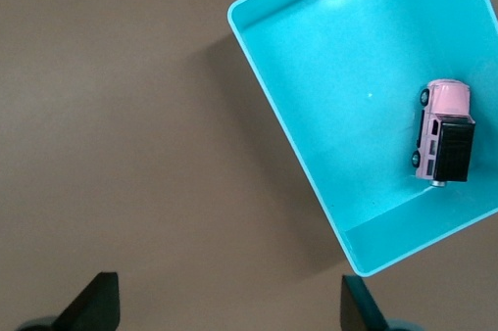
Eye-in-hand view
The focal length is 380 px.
### Which side of the frame should the arm head for if it wants to avoid the toy: left or right?
left

### A crop window starts centred on the image; to move it farther from the toy, should it slide right or left?
left

